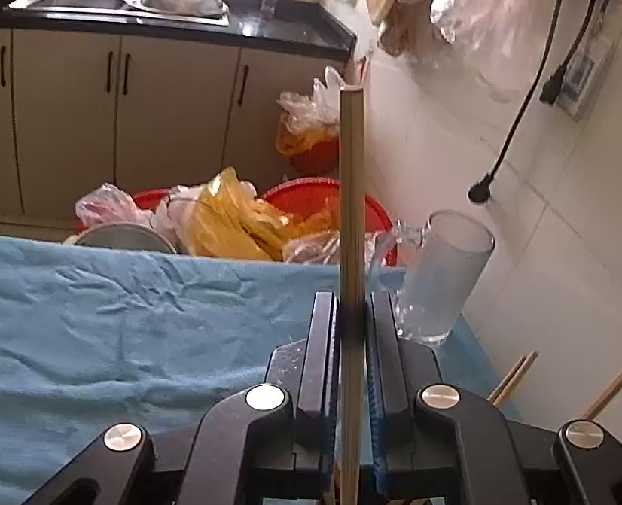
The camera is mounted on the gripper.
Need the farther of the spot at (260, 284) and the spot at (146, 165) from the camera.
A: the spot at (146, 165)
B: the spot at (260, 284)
A
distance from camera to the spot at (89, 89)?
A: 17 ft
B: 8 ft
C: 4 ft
C
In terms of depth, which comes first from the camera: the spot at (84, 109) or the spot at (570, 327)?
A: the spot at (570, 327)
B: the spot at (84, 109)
A
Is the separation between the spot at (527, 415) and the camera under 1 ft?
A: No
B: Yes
A
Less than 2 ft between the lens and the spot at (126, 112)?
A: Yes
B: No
B
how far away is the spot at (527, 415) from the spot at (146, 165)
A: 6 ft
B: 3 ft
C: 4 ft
C
